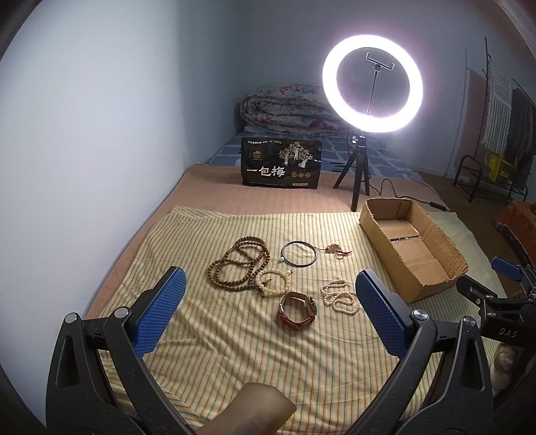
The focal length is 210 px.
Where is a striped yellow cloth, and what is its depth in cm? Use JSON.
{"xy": [234, 351], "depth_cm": 23.8}
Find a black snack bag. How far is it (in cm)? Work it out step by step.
Pixel: (280, 166)
Opposite edges: (240, 160), (321, 165)
Size in the image = √((321 - 240)² + (165 - 160)²) = 81 px
Physical size ≈ 23.5 cm
Depth = focal length × physical size / size in the image = 210 × 23.5 / 81 = 60.9 cm
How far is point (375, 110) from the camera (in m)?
0.421
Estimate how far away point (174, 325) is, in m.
0.259
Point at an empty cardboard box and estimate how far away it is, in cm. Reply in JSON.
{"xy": [410, 244], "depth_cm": 39.8}
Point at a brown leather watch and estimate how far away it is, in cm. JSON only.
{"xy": [297, 310], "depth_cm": 29.6}
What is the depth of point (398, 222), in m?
0.466
